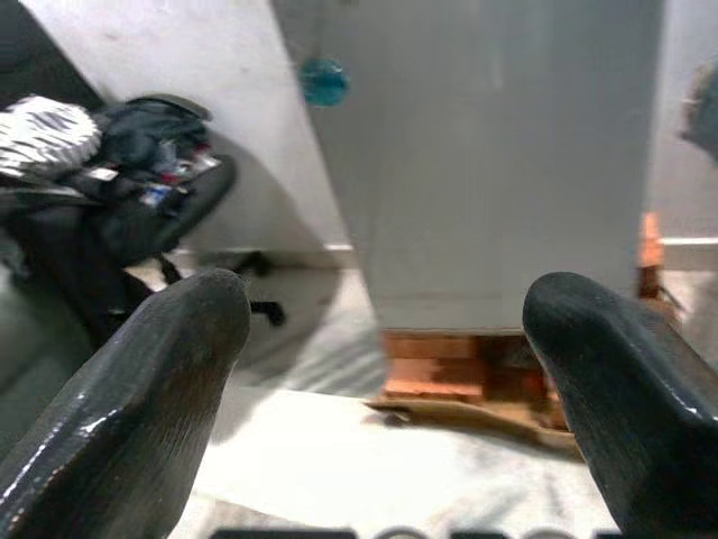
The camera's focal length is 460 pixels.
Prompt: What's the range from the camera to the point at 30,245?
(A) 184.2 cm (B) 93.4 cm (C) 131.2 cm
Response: (B)

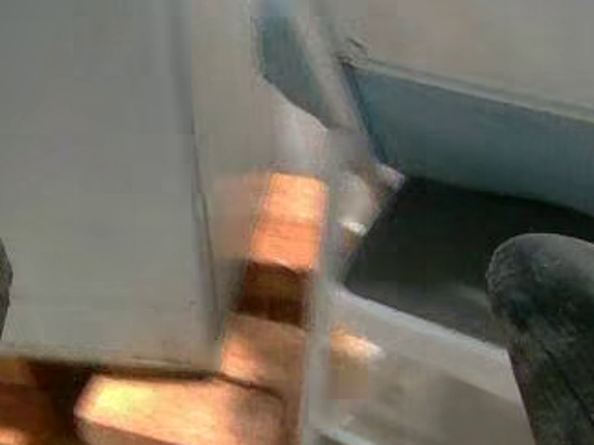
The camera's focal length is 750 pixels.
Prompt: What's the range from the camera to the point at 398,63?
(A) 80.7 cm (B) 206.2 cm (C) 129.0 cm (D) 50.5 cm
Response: (D)

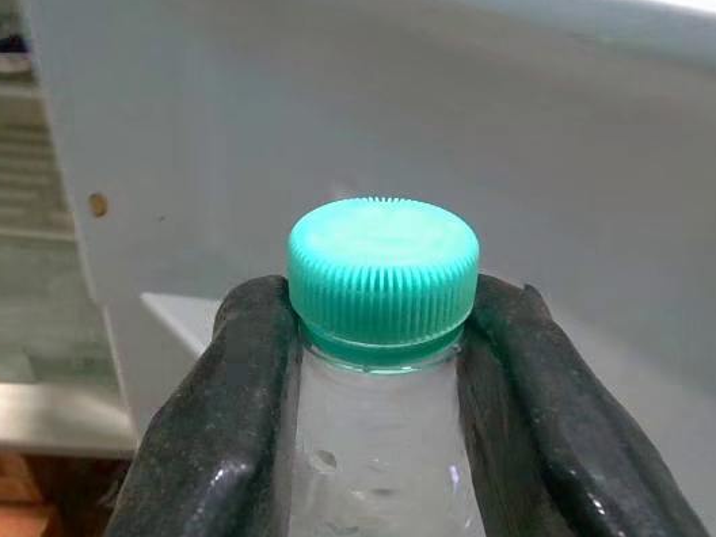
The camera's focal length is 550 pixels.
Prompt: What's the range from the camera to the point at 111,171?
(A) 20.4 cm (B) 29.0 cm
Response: (B)

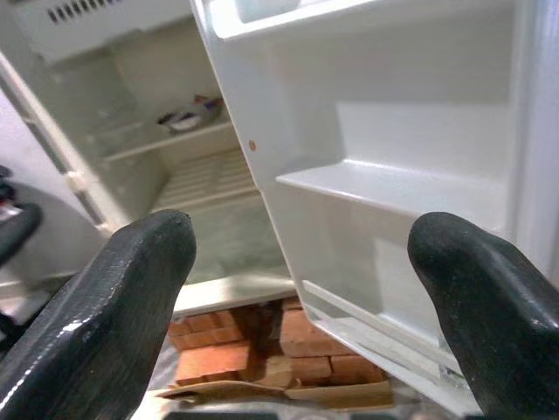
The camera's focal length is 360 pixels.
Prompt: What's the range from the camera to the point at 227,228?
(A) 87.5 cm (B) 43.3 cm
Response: (A)

